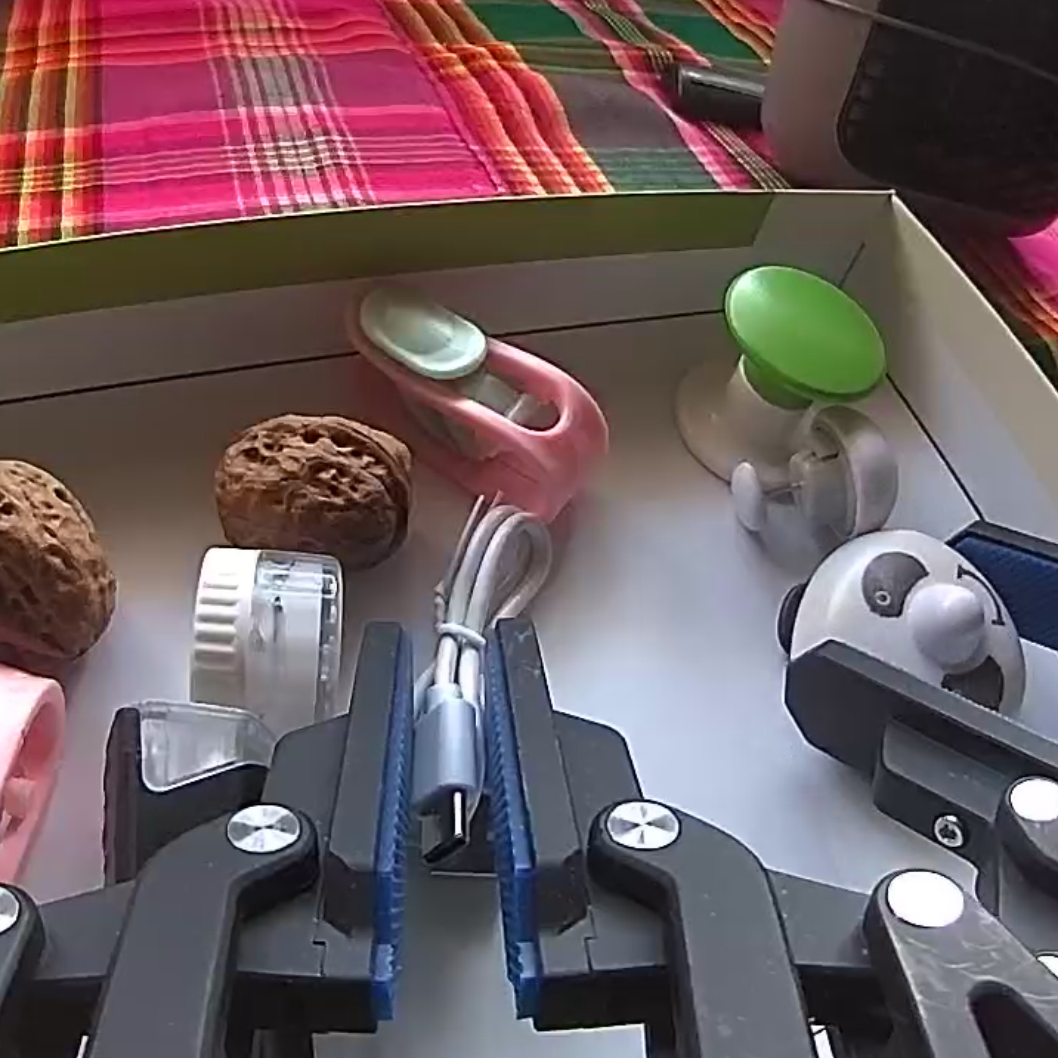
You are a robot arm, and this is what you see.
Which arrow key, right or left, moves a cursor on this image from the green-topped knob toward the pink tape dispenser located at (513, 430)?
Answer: left
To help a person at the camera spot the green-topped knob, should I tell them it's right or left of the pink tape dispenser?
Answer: right
